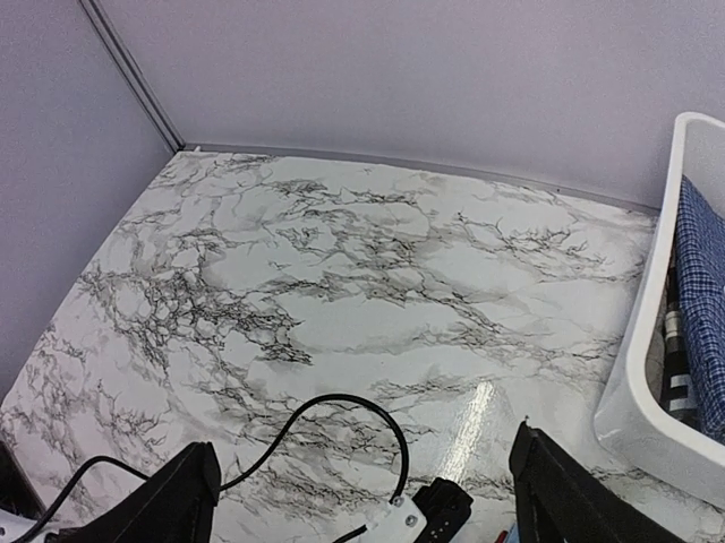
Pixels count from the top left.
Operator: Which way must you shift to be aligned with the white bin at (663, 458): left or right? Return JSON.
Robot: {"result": "right"}
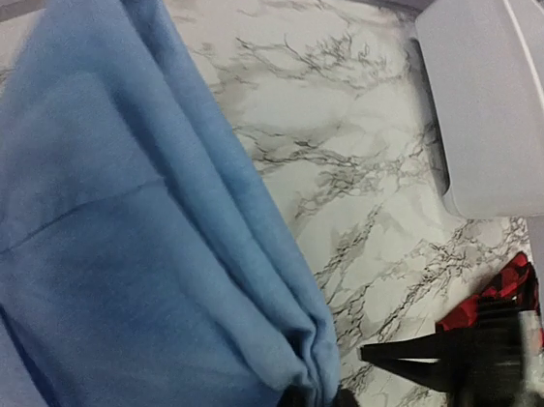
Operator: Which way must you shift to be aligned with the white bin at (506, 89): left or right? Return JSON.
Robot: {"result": "right"}
